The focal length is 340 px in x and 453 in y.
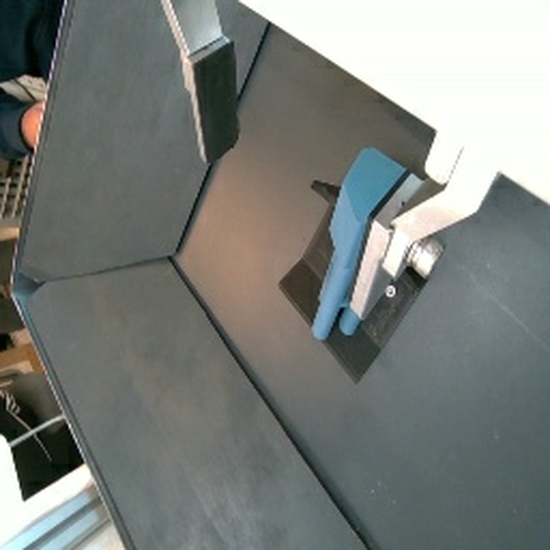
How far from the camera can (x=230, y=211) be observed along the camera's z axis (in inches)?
18.26

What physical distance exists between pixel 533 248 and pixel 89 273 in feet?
1.857

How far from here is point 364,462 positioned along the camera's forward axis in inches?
15.26

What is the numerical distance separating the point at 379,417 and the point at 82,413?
14.99 inches

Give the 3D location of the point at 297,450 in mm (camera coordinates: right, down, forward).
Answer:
(37, 168, 427)

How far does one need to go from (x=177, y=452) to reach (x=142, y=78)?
14.09 inches

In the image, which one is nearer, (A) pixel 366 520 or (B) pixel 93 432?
(A) pixel 366 520

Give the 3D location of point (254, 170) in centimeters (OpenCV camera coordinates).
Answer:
(-1.8, -10.2, 43.8)

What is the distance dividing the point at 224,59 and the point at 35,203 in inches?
17.91

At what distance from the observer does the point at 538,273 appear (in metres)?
0.291

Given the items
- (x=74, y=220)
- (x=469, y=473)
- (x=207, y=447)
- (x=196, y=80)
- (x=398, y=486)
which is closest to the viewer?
(x=196, y=80)

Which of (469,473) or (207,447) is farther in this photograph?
(207,447)

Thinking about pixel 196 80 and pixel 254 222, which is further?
pixel 254 222

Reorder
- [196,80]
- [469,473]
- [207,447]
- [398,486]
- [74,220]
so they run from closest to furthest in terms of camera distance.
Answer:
[196,80] → [469,473] → [398,486] → [207,447] → [74,220]

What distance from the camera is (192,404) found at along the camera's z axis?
44.7 centimetres

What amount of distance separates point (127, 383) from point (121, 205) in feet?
0.625

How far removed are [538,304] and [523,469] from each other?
116 millimetres

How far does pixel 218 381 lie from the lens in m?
0.457

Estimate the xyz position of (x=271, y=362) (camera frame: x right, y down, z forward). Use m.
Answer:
(0.004, 0.087, 0.446)

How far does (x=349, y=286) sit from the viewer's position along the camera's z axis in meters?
0.296

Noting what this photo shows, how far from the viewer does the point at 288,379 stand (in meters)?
0.434

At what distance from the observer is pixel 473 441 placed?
1.070 ft

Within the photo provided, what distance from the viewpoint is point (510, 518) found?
0.315 meters
